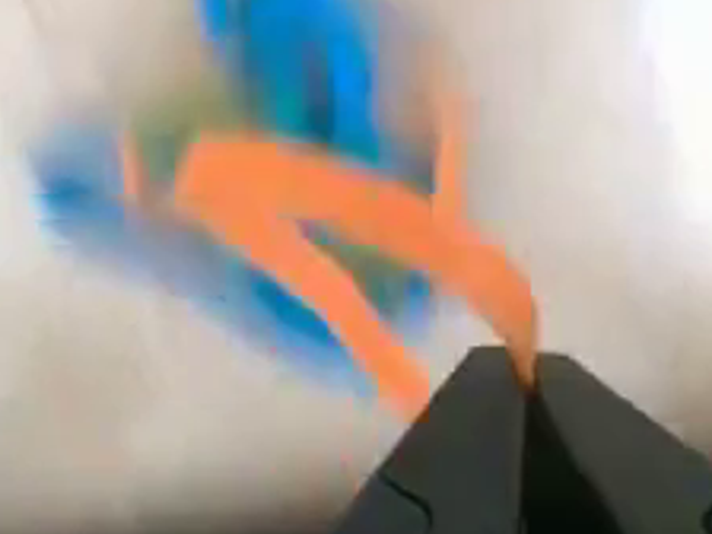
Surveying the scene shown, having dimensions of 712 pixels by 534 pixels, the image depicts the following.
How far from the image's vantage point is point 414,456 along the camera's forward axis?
0.08m

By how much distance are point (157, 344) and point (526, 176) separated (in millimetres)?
85

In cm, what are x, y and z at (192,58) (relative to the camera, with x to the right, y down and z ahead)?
(-2.8, -3.6, 17.8)

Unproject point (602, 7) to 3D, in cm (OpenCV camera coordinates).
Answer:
(4.1, -4.3, 16.6)

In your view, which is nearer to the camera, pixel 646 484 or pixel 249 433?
pixel 646 484

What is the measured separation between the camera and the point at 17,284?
212 mm

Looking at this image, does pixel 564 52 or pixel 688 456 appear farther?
pixel 564 52

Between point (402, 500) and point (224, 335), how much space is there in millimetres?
148

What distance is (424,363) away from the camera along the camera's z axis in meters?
0.21

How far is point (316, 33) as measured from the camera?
17.2 cm

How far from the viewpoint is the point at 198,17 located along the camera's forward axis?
0.17m

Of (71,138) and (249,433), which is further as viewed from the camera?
(249,433)

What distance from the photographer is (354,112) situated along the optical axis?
0.18 m

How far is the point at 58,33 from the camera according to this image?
177 millimetres

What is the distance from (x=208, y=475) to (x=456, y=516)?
18.1 cm

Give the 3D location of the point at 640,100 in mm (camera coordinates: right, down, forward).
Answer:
(50, -29, 176)

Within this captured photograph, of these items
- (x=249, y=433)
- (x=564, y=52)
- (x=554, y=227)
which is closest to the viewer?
(x=564, y=52)

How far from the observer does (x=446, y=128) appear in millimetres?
182

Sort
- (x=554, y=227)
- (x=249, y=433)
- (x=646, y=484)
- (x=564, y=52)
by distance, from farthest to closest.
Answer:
(x=249, y=433), (x=554, y=227), (x=564, y=52), (x=646, y=484)

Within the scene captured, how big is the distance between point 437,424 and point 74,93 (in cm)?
12.3

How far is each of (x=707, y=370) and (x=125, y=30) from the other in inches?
5.23

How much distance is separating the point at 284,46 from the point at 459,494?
0.12 meters

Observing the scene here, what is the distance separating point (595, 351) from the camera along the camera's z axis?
211 mm
